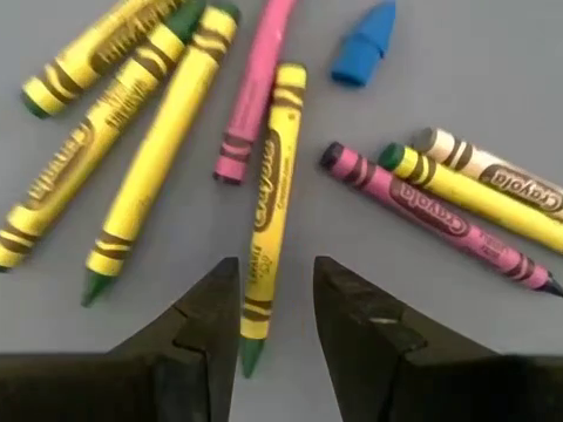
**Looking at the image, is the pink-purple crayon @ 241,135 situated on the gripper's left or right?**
Left

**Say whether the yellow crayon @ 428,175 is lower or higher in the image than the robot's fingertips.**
Higher

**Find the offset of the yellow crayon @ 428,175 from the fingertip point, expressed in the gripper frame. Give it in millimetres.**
Right: 42mm, then up: 26mm, then forward: 10mm

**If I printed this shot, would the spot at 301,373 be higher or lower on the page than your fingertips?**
Lower

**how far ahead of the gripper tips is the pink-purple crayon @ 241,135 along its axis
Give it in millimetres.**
7mm

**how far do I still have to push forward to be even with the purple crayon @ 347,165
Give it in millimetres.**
8mm

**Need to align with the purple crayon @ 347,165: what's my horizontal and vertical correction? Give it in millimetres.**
Right: 18mm, then up: 29mm

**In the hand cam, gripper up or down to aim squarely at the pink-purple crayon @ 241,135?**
Up

